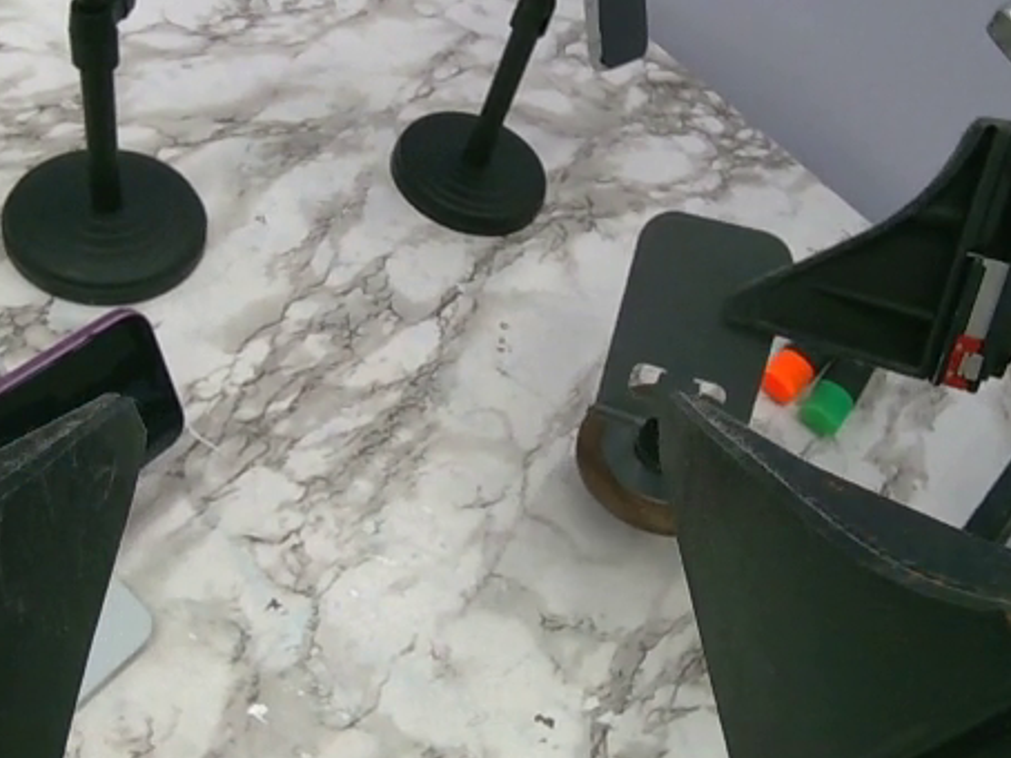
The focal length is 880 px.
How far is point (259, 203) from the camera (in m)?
0.557
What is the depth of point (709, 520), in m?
0.124
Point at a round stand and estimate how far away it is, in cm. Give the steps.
Location: (128, 255)
Opposite edges: (3, 228), (205, 228)
Apparent span = 205 − 3 = 202 px
Physical span ≈ 10.8 cm
Depth = focal length × physical span / apparent span = 880 × 10.8 / 202 = 47.0 cm
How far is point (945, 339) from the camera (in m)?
0.323
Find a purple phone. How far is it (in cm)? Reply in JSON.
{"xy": [112, 355], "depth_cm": 34.9}
